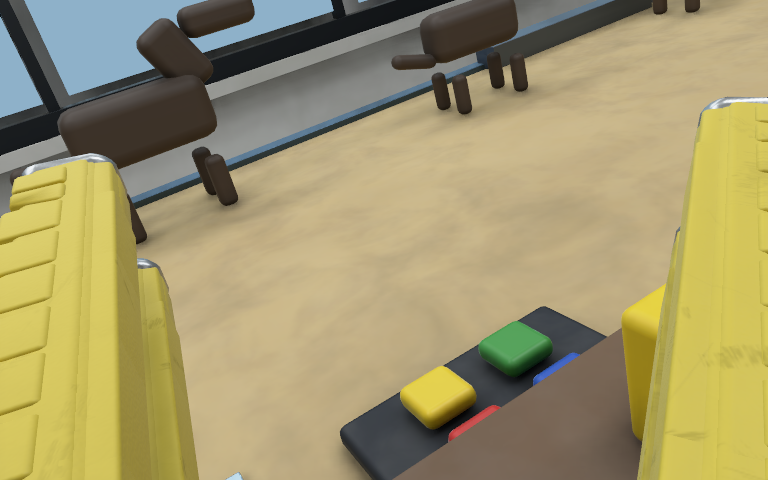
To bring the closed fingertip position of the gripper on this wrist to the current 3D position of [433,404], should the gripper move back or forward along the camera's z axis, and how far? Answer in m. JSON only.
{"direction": "forward", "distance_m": 0.348}

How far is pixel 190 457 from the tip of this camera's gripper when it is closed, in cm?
7.0

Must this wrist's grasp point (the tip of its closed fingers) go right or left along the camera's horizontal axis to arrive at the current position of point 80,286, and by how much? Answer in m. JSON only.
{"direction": "left", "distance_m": 0.053}

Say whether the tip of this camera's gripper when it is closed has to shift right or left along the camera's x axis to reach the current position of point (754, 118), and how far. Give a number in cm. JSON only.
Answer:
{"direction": "right", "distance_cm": 6.4}

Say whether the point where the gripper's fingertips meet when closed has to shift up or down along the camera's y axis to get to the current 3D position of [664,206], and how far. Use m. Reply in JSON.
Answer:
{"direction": "up", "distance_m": 0.034}

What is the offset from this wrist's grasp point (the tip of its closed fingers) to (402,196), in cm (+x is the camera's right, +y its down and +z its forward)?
(2.6, -6.3, 87.6)

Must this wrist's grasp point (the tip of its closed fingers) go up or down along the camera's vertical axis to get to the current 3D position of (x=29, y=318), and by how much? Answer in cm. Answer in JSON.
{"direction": "down", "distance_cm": 1.9}

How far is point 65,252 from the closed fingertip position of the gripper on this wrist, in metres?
0.072

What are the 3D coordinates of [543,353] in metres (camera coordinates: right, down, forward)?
(0.135, 0.096, 0.530)

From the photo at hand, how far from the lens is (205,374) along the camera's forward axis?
69.8 cm

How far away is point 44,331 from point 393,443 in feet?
1.438

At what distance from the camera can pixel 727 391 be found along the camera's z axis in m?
0.070

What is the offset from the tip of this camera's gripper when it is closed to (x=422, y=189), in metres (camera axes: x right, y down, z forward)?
(0.059, -0.075, 0.882)

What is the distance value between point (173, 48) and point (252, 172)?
33.2 cm

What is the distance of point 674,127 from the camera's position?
99.5 cm

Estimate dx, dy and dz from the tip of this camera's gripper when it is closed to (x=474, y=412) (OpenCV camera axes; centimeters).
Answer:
(6.9, 14.7, 36.1)

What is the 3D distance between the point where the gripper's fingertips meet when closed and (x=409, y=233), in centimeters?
74.5

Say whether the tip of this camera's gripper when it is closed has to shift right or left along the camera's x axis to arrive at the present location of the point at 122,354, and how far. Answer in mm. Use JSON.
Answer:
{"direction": "left", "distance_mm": 42}

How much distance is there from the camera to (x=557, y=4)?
13.539ft

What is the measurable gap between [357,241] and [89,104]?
546mm
